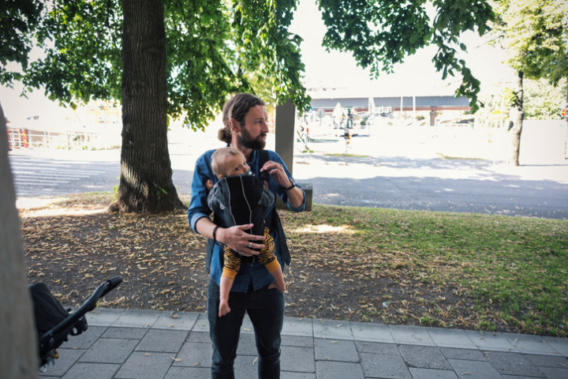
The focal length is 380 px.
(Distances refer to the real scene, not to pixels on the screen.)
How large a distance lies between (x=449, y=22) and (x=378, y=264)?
10.9 feet

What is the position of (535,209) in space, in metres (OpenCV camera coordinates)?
(7.18, 0.57, 10.80)

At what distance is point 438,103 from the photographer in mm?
51281

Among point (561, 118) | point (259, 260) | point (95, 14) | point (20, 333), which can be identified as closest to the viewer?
point (20, 333)

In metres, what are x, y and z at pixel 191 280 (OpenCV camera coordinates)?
(-1.13, 1.11, 4.61)

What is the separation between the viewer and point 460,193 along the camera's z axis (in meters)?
12.9

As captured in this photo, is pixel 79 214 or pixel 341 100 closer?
pixel 79 214

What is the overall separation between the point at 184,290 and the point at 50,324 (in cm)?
262

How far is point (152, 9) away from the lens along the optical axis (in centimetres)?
667

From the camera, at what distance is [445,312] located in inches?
160

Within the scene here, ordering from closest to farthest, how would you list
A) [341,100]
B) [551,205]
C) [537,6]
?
[551,205] → [537,6] → [341,100]

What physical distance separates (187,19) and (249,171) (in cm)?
779

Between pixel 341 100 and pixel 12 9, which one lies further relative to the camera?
pixel 341 100

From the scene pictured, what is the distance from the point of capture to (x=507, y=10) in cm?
1527

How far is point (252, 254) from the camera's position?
1893 mm

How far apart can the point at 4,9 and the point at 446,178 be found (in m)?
15.8

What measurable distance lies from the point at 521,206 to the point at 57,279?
1169cm

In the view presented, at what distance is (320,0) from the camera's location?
287 inches

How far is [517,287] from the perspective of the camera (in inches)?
185

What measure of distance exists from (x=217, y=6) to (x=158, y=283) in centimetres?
627

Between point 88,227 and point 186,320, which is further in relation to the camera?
point 88,227

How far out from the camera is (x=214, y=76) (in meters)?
9.12

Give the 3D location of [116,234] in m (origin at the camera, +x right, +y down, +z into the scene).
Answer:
(-2.70, 0.72, 6.09)
